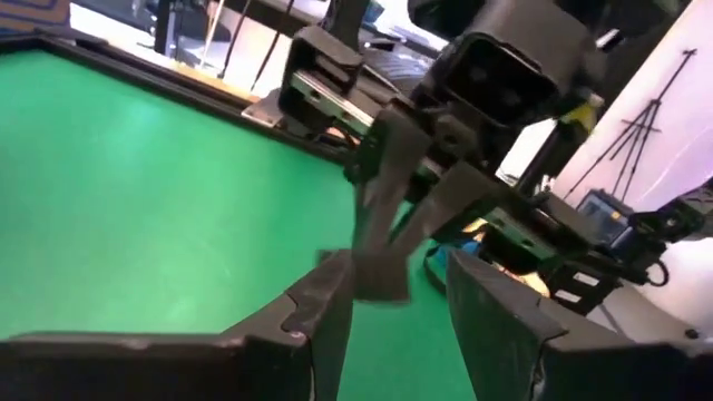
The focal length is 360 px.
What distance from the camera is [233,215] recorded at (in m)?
0.356

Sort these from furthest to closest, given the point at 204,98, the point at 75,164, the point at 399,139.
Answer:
the point at 204,98 > the point at 75,164 > the point at 399,139

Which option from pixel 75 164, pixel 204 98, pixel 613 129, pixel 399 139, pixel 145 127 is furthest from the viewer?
pixel 613 129

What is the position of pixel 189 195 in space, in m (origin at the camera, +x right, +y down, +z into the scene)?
(-0.167, -0.009, 0.354)

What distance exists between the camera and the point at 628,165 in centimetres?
297.5

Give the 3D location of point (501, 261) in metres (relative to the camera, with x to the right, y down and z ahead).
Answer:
(0.087, 0.035, 0.219)

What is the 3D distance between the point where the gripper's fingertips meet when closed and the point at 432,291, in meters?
0.288

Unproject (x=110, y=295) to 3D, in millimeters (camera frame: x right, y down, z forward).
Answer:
(-166, 61, 239)

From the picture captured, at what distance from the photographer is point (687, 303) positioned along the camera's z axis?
2.575 meters

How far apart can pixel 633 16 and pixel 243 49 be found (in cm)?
75.8

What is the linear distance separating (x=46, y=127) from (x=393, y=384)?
404 millimetres

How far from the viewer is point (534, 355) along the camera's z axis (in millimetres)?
58

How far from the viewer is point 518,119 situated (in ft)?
0.578

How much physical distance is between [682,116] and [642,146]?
1.040 feet

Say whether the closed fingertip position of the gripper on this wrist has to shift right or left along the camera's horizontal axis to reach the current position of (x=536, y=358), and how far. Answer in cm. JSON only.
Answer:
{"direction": "right", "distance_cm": 1.8}

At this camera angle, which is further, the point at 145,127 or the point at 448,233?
the point at 145,127

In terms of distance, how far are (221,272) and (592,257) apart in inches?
22.76

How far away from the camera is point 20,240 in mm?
246

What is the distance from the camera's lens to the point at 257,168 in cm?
44.6

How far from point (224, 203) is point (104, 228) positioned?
0.108 meters

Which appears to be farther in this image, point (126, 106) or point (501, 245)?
point (126, 106)

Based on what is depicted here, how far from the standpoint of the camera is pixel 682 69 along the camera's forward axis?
2.736 m

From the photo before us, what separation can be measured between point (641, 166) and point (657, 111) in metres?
0.440

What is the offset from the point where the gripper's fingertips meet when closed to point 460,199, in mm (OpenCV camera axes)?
(37, -21, 60)

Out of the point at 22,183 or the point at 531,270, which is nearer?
the point at 531,270

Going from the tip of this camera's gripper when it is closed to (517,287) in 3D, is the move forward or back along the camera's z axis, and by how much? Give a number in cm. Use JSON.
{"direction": "back", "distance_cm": 3.2}

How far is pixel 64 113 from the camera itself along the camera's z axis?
1.259 ft
